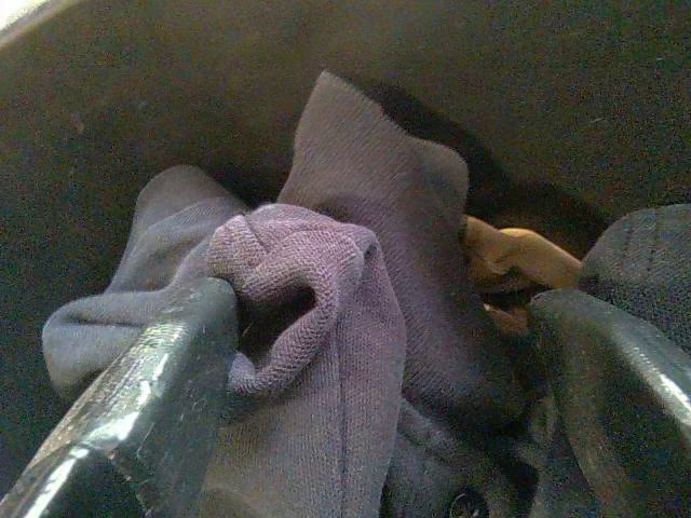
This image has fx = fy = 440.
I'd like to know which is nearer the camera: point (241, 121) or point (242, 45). Point (242, 45)
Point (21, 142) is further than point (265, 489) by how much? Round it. 4 cm
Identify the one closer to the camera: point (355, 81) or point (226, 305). Point (226, 305)
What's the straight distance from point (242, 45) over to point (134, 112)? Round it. 4 cm
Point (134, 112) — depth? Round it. 14 cm
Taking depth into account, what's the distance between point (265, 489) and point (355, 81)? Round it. 11 cm
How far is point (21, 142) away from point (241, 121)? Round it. 7 cm
